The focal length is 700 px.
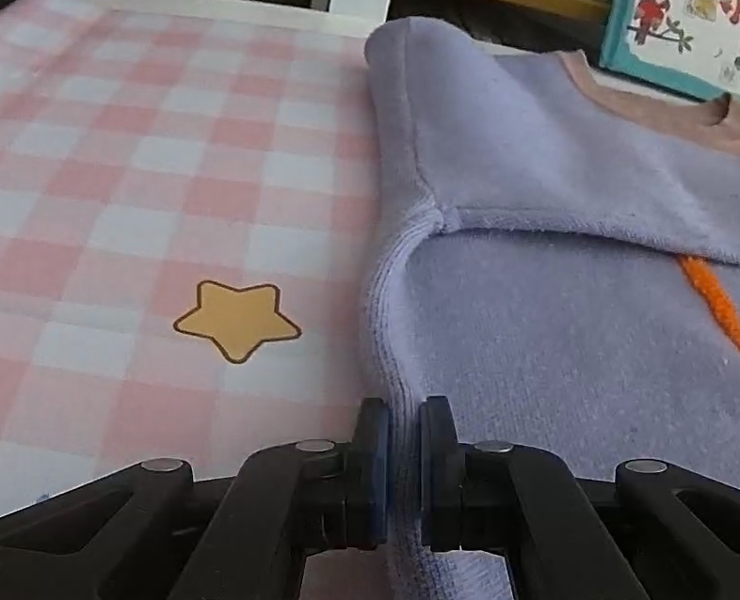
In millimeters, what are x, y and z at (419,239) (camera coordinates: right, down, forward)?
(16, -19, 222)

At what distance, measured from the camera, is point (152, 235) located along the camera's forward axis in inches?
8.69

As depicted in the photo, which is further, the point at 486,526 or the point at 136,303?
the point at 136,303

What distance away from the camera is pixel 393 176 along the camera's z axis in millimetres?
257

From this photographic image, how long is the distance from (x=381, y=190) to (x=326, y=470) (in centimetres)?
17.2

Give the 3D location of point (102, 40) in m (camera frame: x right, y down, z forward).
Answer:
(-0.146, -0.136, 0.341)

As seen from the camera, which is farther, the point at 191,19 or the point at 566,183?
the point at 191,19

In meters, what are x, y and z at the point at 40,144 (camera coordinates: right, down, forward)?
(-0.131, -0.059, 0.251)

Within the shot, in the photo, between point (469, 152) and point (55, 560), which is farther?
point (469, 152)

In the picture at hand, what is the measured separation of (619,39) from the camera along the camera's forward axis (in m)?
0.433

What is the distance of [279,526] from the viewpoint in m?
0.079

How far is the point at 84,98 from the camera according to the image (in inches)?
11.33

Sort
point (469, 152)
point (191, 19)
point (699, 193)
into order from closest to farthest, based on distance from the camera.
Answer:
point (469, 152) < point (699, 193) < point (191, 19)

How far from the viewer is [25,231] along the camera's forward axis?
0.689 feet

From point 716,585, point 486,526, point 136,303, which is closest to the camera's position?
point 716,585

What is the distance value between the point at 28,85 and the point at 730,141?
381mm

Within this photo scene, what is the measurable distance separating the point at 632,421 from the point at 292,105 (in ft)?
0.693

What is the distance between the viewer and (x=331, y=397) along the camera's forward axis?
0.598 feet

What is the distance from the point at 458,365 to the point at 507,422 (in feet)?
0.072

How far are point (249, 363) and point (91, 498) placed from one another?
10.2cm

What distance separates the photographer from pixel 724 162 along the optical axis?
333 mm

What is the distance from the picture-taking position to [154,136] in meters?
0.271

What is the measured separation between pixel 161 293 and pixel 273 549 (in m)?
0.140
